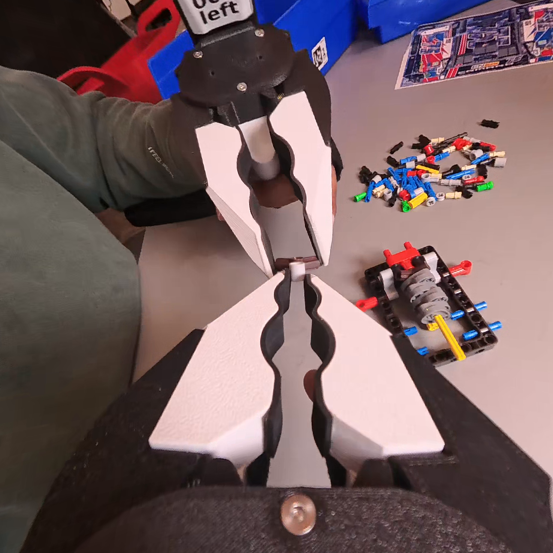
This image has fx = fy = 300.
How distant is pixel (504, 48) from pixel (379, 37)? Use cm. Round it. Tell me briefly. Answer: Straight line: 19 cm.
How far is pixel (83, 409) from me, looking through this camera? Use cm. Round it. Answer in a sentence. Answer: I'd say 22 cm.
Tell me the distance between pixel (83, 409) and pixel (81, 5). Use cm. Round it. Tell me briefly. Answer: Around 134 cm.
